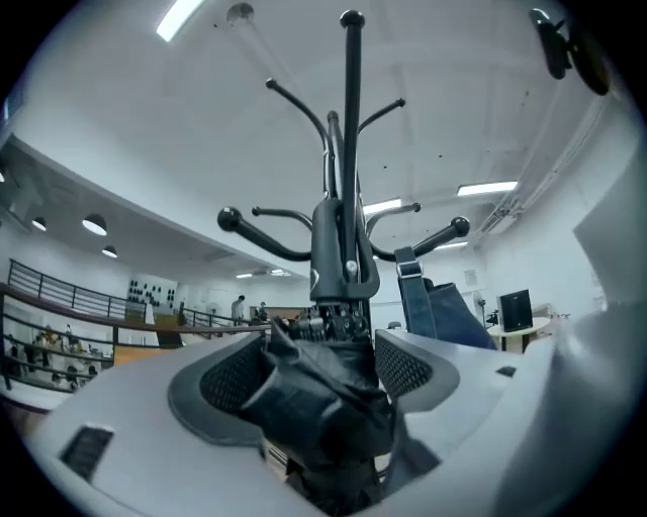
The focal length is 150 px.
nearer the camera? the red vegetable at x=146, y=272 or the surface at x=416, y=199 I can't see the red vegetable here.
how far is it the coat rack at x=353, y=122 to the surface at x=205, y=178 Looks like 2.82 m.
